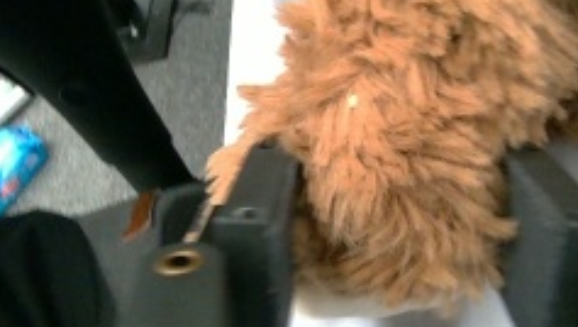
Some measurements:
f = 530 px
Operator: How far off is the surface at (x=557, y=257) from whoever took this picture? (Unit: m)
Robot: I'd estimate 0.069 m.
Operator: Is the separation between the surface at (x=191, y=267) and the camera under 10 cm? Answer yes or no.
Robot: yes
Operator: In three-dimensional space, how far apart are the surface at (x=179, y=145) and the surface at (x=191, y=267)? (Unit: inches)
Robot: approx 40.8 in
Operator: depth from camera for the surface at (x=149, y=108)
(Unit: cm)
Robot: Maybe 40.5 cm.
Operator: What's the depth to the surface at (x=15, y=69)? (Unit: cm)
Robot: It's roughly 33.7 cm from the lens.
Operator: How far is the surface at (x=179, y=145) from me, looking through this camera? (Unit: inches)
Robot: About 42.7 in.
